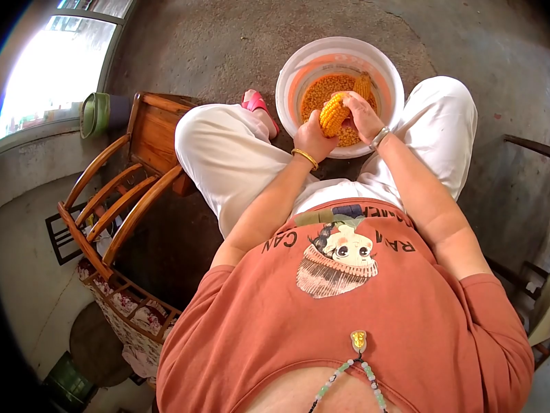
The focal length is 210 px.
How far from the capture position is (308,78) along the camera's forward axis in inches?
23.06

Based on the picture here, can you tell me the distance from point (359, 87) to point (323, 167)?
35.9 centimetres

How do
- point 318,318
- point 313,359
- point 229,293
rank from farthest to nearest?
point 229,293, point 318,318, point 313,359

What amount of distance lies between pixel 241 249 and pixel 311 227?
0.129 m

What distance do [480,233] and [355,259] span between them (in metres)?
1.036

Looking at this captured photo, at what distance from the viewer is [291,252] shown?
0.266 meters

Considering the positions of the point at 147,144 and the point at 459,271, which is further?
the point at 147,144

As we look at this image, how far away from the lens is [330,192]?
0.377m

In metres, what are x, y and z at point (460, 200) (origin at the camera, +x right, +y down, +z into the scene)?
(0.842, -0.034, 0.691)

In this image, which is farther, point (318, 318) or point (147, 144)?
point (147, 144)

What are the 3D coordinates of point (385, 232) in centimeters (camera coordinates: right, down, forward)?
(15.0, 3.6, 26.0)

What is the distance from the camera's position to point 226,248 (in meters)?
0.353

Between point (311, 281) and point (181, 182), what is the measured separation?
0.562 meters

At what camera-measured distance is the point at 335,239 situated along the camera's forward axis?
10.32 inches

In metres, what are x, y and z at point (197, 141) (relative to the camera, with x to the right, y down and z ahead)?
(-0.154, -0.123, 0.376)

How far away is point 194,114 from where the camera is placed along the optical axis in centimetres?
37.9

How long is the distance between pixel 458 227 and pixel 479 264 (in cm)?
8.2

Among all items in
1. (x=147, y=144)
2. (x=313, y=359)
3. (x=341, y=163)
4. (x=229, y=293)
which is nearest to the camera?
(x=313, y=359)

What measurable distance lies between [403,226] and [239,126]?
0.383 meters

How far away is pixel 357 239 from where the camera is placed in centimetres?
25.0

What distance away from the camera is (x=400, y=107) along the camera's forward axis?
0.390m

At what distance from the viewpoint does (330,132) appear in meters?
0.404

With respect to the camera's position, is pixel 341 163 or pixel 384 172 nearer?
pixel 384 172
